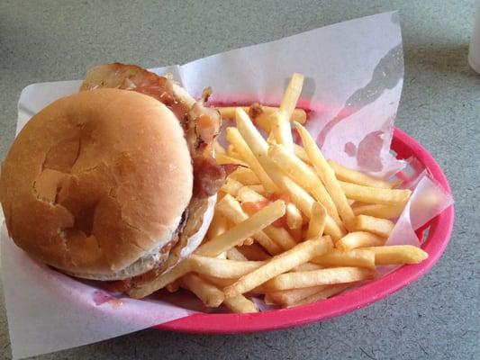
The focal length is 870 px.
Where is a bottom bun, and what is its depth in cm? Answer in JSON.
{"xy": [155, 254], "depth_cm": 45.6}
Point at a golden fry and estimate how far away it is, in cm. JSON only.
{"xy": [319, 278], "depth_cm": 45.7}
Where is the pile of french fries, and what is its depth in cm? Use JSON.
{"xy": [287, 220], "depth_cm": 48.1}
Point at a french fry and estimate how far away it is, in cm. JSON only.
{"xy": [270, 165], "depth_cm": 48.4}
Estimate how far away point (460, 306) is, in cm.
49.7
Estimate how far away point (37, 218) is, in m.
0.451
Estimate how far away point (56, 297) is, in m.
0.455
